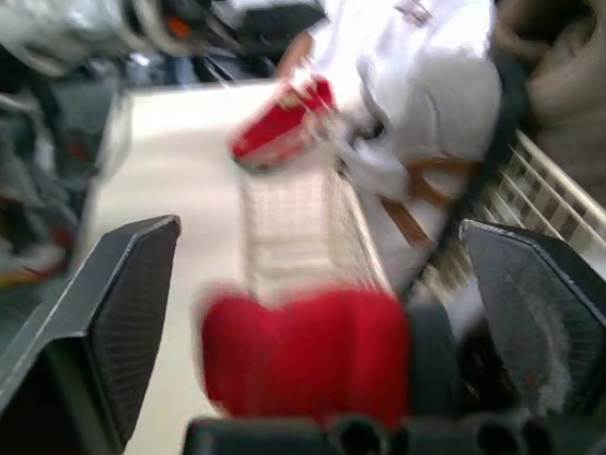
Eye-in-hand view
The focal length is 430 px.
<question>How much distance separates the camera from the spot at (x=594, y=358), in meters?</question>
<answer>Around 0.063 meters.</answer>
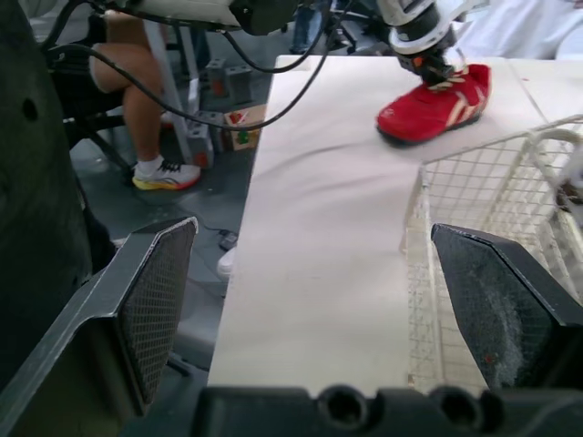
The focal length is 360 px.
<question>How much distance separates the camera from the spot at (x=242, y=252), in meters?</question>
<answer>Around 0.350 meters.</answer>
